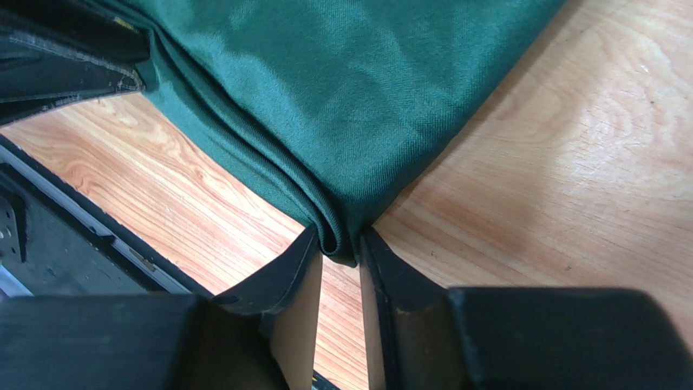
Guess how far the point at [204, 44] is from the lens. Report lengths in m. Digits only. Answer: 0.16
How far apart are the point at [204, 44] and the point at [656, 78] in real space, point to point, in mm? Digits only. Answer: 165
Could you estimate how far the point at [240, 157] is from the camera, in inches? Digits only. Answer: 6
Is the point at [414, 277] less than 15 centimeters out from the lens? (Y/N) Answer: Y.
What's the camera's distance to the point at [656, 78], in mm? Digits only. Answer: 95
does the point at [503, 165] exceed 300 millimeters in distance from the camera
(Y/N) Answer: N.
